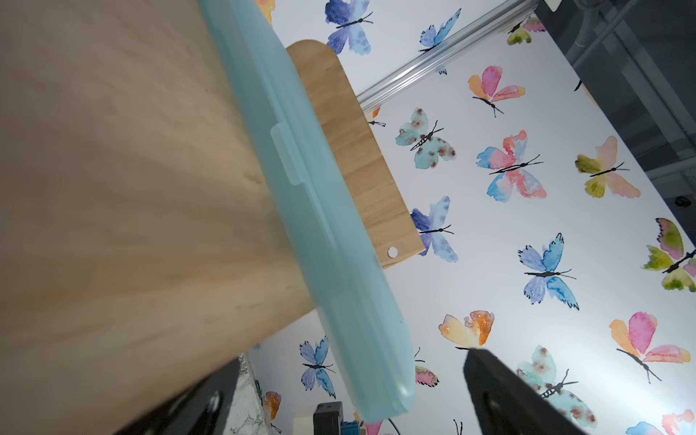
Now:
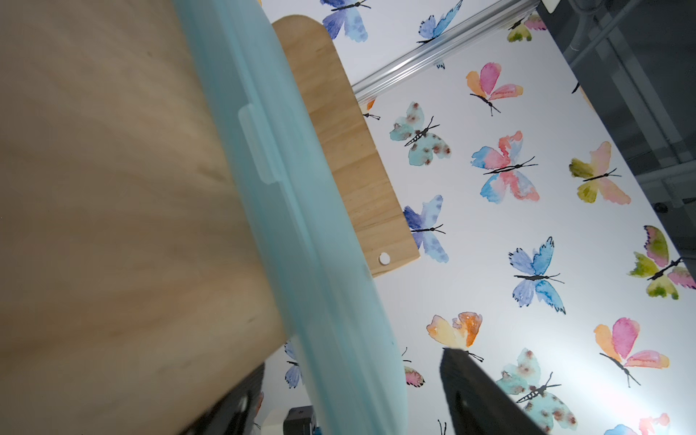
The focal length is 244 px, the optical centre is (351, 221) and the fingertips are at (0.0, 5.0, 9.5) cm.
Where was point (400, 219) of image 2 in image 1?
[406, 216]
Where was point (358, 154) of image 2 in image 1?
[365, 159]
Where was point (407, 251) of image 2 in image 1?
[412, 244]
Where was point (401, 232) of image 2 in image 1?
[407, 228]
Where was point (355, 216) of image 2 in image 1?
[365, 215]
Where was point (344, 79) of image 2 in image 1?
[351, 93]
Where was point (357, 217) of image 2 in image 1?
[367, 216]
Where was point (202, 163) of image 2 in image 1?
[245, 171]
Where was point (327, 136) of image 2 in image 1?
[337, 145]
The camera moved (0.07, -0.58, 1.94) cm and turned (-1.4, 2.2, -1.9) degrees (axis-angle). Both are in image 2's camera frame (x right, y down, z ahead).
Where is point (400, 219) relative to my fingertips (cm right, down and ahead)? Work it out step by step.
Same point in image 1: (406, 216)
Lens distortion: small
Without the rotation = (406, 216) rotated by (1.4, -2.2, 1.9) degrees = (397, 212)
Parallax in y = 212 - 219 = -7 px, too small to triangulate
Estimated depth: about 16.7 cm
Right of the camera = (x - centre x) * depth / focal length = (400 - 351) * 16.7 / 244 = 3.4 cm
Down from the camera = (y - centre y) * depth / focal length = (219 - 221) * 16.7 / 244 = -0.1 cm
Offset = (right, down, depth) - fingertips = (3.4, -0.1, 16.7) - (0.0, 5.0, 9.5) = (3.4, -5.1, 7.2) cm
Would the fingertips close on that exact spot? no
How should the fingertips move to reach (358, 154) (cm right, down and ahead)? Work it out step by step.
Same point in image 1: (365, 159)
Lens distortion: small
Without the rotation = (365, 159) rotated by (1.4, -2.2, 1.9) degrees = (358, 153)
Parallax in y = 153 - 154 = -1 px, too small to triangulate
Estimated depth: about 17.8 cm
Right of the camera: about 0.5 cm
Down from the camera: about -4.6 cm
Offset = (right, down, depth) - fingertips = (0.5, -4.6, 17.8) - (0.0, 5.0, 9.5) = (0.5, -9.6, 8.3) cm
Would the fingertips close on that exact spot? no
